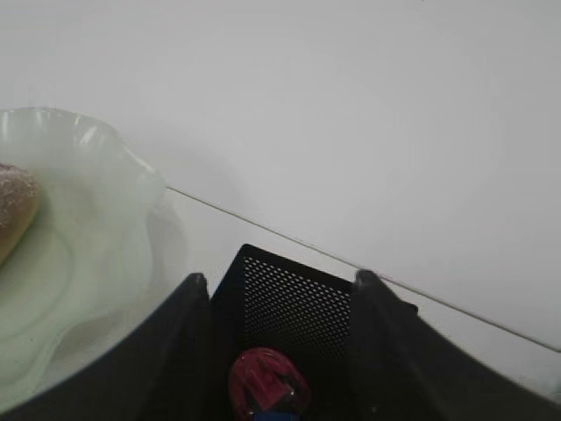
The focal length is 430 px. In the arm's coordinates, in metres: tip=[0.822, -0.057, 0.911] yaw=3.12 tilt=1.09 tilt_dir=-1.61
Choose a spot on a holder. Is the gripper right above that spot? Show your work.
Holder: pixel (298, 299)
Where the gripper would land: (263, 391)
Gap right in the picture ≈ 0.012 m
Gap up in the picture ≈ 0.022 m
Picture right, in the arm's axes = (cos(yaw), sin(yaw)) = (cos(3.12), sin(3.12)) = (-1.000, 0.022)
Picture up, in the arm's axes = (-sin(yaw), cos(yaw)) = (-0.022, -1.000)
Move = gap right × picture right + gap up × picture up = 0.012 × (-1.000, 0.022) + 0.022 × (-0.022, -1.000) = (-0.012, -0.022) m
Target = tip + move = (0.822, -0.057) + (-0.012, -0.022) = (0.810, -0.079) m
Distance to move = √((-0.012)² + (-0.022)²) = 0.025 m
Lined up (within 0.02 m)? 0.025 ≥ 0.02, so no
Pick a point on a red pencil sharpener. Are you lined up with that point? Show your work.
Red pencil sharpener: pixel (267, 384)
Where the gripper would land: (263, 391)
Gap right in the picture ≈ 0.002 m
Gap up in the picture ≈ 0.003 m
Picture right, in the arm's axes = (cos(yaw), sin(yaw)) = (cos(3.12), sin(3.12)) = (-1.000, 0.022)
Picture up, in the arm's axes = (-sin(yaw), cos(yaw)) = (-0.022, -1.000)
Move = gap right × picture right + gap up × picture up = 0.002 × (-1.000, 0.022) + 0.003 × (-0.022, -1.000) = (-0.002, -0.003) m
Target = tip + move = (0.822, -0.057) + (-0.002, -0.003) = (0.820, -0.060) m
Distance to move = √((-0.002)² + (-0.003)²) = 0.004 m
Lined up (within 0.02 m)? 0.004 < 0.02, so yes
